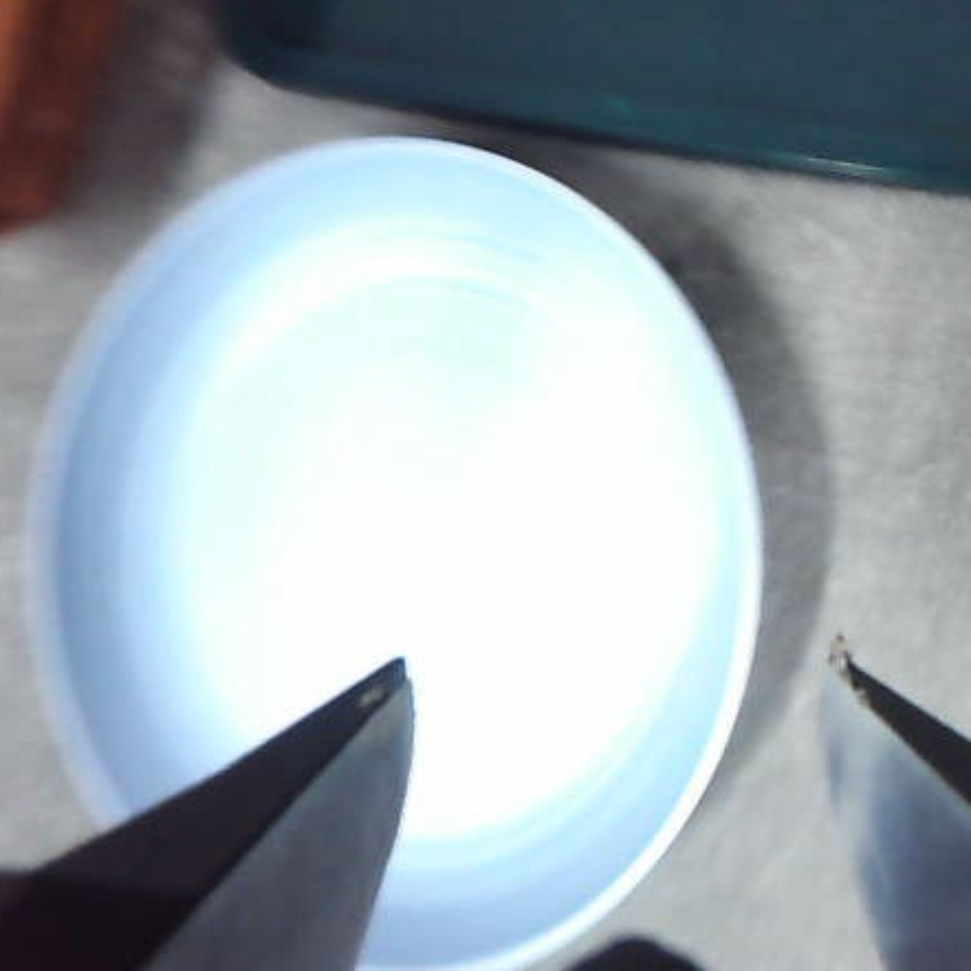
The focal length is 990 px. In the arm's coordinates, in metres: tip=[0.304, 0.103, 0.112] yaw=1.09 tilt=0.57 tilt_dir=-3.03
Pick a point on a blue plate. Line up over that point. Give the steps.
Blue plate: pixel (393, 520)
Going straight down, the gripper lands at: (752, 648)
Offset right in the picture ~ -0.099 m
Offset up in the picture ~ 0.030 m
Picture right, in the arm's axes = (cos(yaw), sin(yaw)) = (cos(1.09), sin(1.09)) = (0.462, 0.887)
Picture up, in the arm's axes = (-sin(yaw), cos(yaw)) = (-0.887, 0.462)
Move = offset right * picture right + offset up * picture up = -0.099 * (0.462, 0.887) + 0.030 * (-0.887, 0.462) = (-0.072, -0.074) m
Goal = tip + move = (0.304, 0.103) + (-0.072, -0.074) = (0.232, 0.029) m
Length of the move = sqrt((-0.072)**2 + (-0.074)**2) = 0.103 m
Lined up before moving (within 0.02 m)? 0.103 >= 0.02, so no
